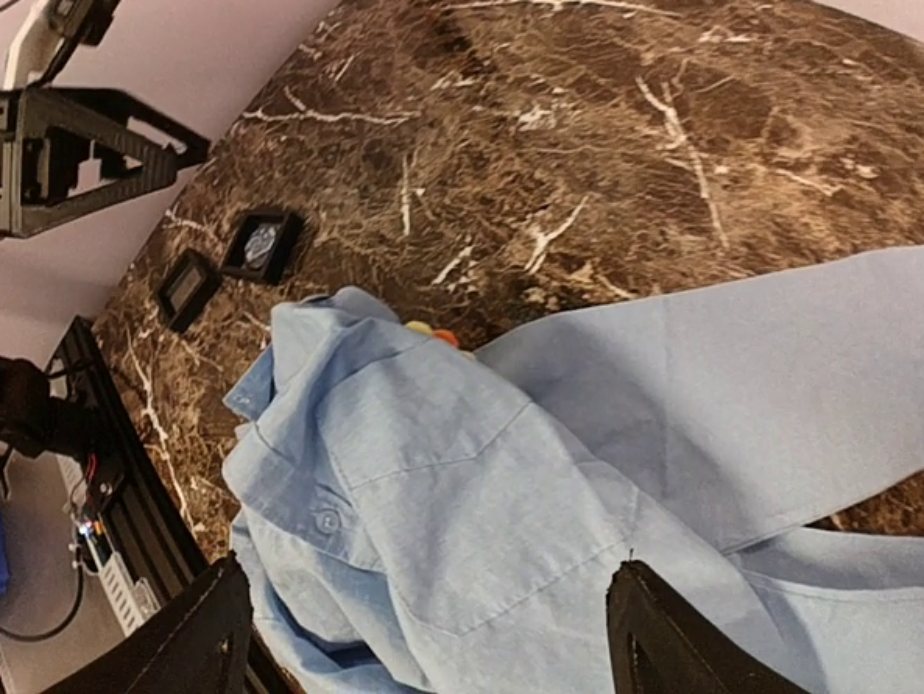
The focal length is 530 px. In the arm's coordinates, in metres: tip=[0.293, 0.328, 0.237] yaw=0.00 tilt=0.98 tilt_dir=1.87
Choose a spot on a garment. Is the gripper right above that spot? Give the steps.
Garment: pixel (569, 460)
Where the gripper would land: (561, 574)
Gap right in the picture ≈ 0.006 m
Gap up in the picture ≈ 0.049 m
Picture right, in the arm's axes = (cos(yaw), sin(yaw)) = (cos(0.00), sin(0.00)) = (1.000, 0.000)
Picture up, in the arm's axes = (-sin(yaw), cos(yaw)) = (0.000, 1.000)
Move = gap right × picture right + gap up × picture up = 0.006 × (1.000, 0.000) + 0.049 × (0.000, 1.000) = (0.006, 0.049) m
Target = tip + move = (0.293, 0.328) + (0.006, 0.049) = (0.299, 0.377) m
Length of the move = √(0.006² + 0.049²) = 0.049 m
Lined up (within 0.02 m)? 0.049 ≥ 0.02, so no
